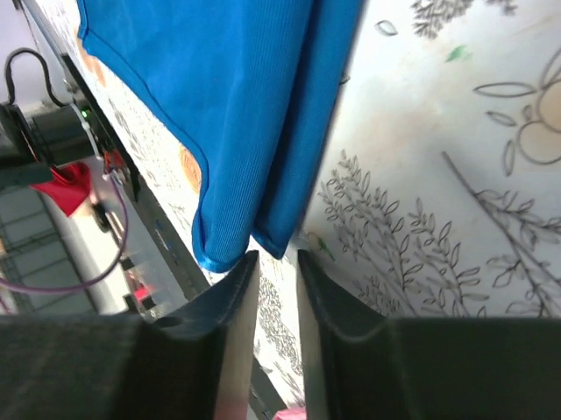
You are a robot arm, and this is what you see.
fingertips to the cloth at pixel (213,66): 8.3 cm
